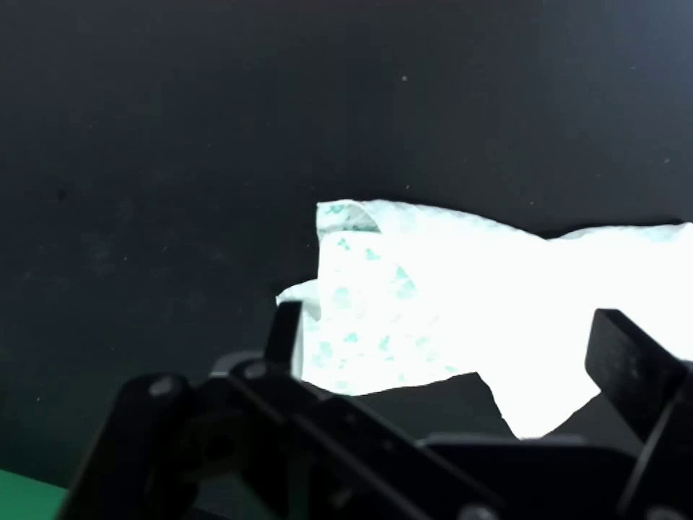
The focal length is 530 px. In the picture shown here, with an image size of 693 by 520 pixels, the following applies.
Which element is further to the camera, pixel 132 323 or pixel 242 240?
pixel 132 323

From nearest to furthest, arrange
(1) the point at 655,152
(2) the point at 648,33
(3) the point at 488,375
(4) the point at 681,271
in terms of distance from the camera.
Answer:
(2) the point at 648,33, (1) the point at 655,152, (4) the point at 681,271, (3) the point at 488,375

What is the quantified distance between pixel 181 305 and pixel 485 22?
25.9cm

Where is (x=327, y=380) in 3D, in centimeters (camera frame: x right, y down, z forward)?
(-1.4, 9.0, 39.4)

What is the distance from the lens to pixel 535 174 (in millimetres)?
293

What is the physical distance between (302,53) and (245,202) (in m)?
0.094

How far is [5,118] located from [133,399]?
267 mm

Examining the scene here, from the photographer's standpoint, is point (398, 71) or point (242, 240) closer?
point (398, 71)

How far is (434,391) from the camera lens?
0.405 metres

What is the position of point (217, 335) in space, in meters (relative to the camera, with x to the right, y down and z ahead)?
(-0.093, 0.054, 0.382)

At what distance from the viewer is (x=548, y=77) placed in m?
0.263

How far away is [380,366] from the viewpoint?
1.254 feet

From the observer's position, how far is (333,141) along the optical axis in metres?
0.291

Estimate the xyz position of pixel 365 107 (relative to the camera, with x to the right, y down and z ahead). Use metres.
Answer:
(0.010, -0.080, 0.279)

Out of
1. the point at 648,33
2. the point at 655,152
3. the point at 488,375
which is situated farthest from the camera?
the point at 488,375

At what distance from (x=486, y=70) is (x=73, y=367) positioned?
0.366 m

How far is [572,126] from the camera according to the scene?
276mm

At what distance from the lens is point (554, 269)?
31.7cm

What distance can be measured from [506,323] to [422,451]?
266 mm

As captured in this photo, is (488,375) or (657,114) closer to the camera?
(657,114)

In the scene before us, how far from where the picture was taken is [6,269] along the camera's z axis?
361 mm

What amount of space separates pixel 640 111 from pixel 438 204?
0.112 metres

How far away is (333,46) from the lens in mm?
262
